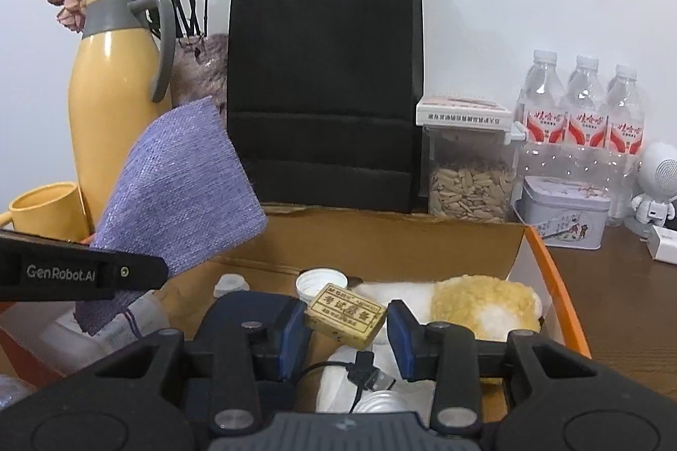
> Asked to hand over the right-hand one of the two as seen in the picture, which would you give, the small eraser block near (349, 319) or the mug?
the small eraser block
> Which direction, right or left in the image, do you nudge the mug to move it farther from the small eraser block near (349, 319)?
left
> For an observer way out past the mug and the small eraser block near (349, 319), facing the camera, which would be the foreground object, the mug or the small eraser block near (349, 319)?
the mug
